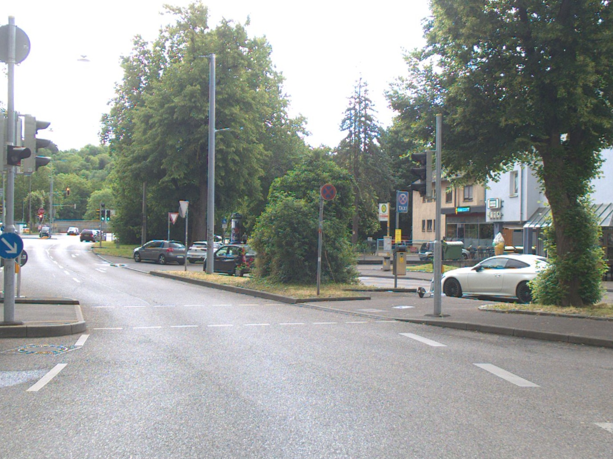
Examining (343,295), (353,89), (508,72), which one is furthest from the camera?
(353,89)

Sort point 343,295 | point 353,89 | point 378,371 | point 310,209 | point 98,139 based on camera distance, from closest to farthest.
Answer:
point 378,371 → point 343,295 → point 310,209 → point 353,89 → point 98,139

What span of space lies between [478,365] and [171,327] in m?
5.63

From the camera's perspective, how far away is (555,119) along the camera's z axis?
52.2 ft

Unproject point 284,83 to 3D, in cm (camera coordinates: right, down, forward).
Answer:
(-231, -1479, 7629)

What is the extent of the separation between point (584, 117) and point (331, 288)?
8.75 metres

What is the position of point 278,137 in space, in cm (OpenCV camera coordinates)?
(-262, -808, 6648)

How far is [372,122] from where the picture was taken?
62654 millimetres

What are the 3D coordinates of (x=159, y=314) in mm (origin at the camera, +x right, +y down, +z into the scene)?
(-3071, 1692, 14984)

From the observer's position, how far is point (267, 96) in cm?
6628

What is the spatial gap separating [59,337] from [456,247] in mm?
42283

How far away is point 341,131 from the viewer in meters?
62.2

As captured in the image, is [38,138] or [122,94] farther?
[122,94]

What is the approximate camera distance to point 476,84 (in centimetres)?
1508

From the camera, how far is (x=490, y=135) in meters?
15.5

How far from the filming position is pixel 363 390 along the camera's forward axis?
741cm

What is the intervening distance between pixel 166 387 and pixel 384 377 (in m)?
2.45

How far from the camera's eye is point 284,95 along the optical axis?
77.4 m

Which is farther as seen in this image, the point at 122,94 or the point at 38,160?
the point at 122,94

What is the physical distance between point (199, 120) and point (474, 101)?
121 feet

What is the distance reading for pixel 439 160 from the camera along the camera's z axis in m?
14.8

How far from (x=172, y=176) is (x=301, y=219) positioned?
30313 millimetres
